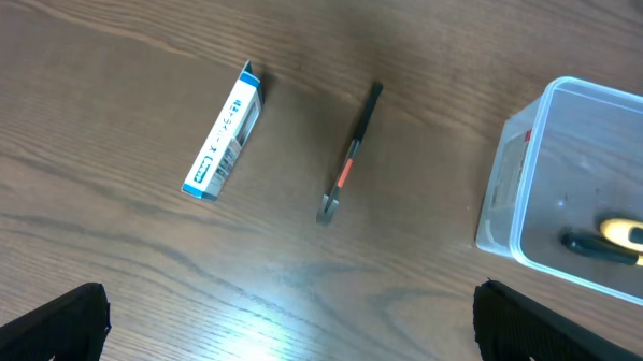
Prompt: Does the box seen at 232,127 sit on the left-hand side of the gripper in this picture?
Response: yes

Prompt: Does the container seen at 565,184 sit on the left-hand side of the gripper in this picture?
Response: no

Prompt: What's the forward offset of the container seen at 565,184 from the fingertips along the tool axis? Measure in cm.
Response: 29.1 centimeters

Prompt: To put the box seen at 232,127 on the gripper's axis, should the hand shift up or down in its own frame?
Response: down

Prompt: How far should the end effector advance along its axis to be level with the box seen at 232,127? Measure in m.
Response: 0.261 meters

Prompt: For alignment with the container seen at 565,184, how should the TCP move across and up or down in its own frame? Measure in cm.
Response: 31.0 centimeters right, 11.6 centimeters down

